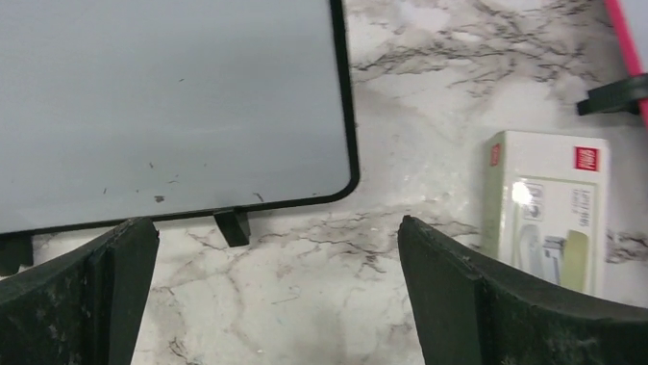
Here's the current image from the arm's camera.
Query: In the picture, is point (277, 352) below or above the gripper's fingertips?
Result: Below.
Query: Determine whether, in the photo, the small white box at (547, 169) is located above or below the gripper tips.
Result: Above.
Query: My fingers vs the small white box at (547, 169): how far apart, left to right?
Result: 14.3 centimetres to the right.
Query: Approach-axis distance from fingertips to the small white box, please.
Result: Around 6.3 centimetres.
